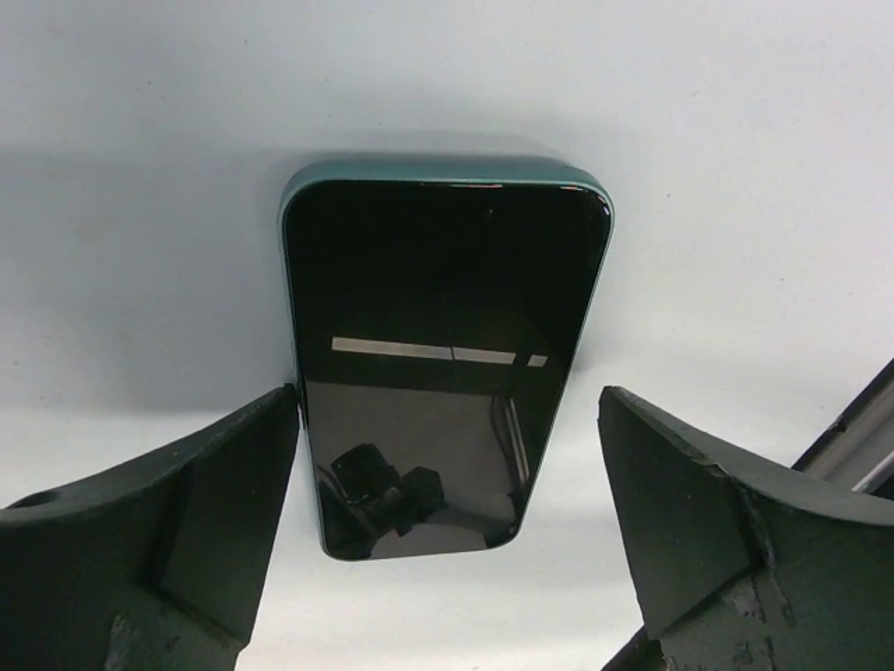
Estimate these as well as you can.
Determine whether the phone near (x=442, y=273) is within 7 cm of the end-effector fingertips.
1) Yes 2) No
1

